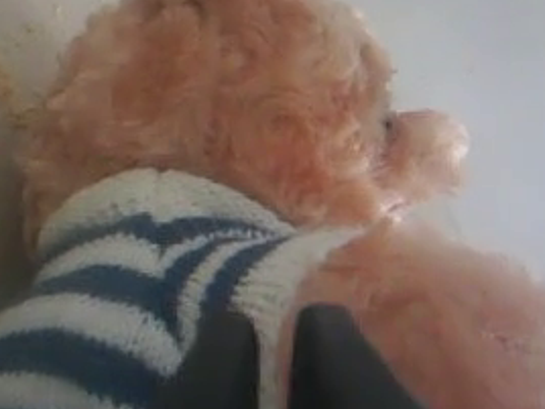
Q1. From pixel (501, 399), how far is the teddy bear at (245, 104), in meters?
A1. 0.103 meters or so.

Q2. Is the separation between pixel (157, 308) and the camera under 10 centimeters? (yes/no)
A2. No.

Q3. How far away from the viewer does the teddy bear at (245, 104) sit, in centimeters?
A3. Roughly 23.4 centimeters from the viewpoint.

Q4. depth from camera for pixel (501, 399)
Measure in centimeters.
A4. That's 15.6 centimeters.

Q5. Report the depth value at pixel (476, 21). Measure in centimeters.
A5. 58.1 centimeters.

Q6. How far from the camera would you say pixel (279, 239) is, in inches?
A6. It's about 7.8 inches away.

